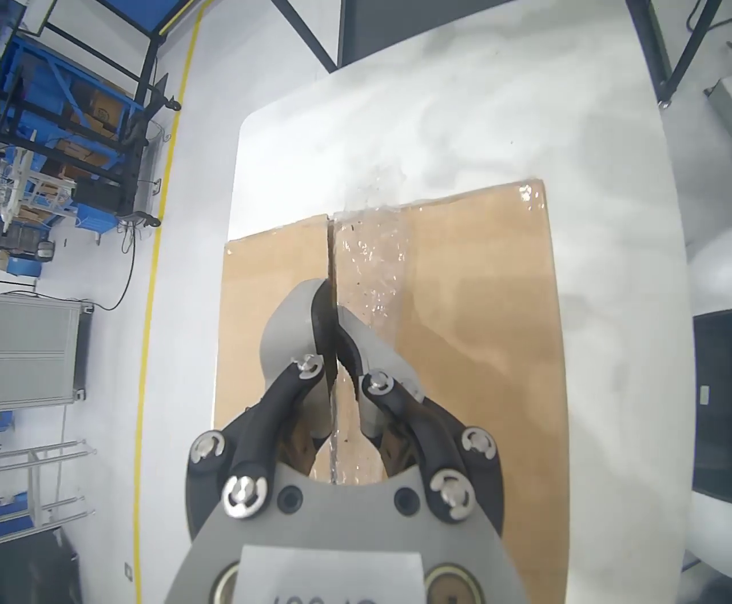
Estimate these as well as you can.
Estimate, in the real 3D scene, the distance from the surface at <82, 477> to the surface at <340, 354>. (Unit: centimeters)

I'd say 366.5 centimeters.

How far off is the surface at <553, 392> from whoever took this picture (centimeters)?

The surface at <553, 392> sits about 11.8 centimeters away.

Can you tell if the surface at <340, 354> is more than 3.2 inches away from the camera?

yes

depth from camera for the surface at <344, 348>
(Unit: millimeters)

Looks like 109 millimeters.

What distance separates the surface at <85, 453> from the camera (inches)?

The surface at <85, 453> sits about 88.6 inches away.

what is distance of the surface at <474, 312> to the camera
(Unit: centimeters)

It's about 13.8 centimeters away.

